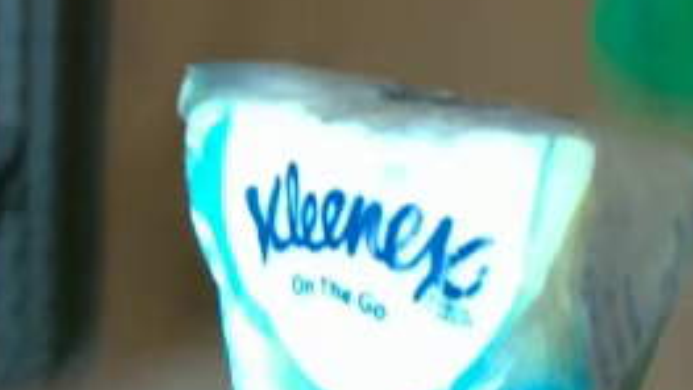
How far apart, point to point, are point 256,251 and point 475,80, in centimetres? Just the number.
34.1
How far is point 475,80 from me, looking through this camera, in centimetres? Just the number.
41.8
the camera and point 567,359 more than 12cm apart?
no
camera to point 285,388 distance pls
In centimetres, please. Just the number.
9.3
